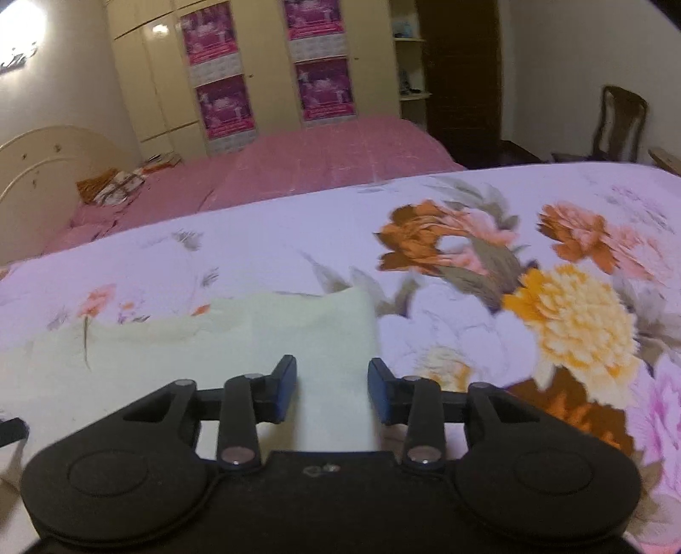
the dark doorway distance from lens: 221 centimeters
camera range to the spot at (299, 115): 202 centimeters
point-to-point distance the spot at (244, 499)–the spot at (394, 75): 250 centimeters
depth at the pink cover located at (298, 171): 113 centimeters
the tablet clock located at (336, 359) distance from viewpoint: not in this picture
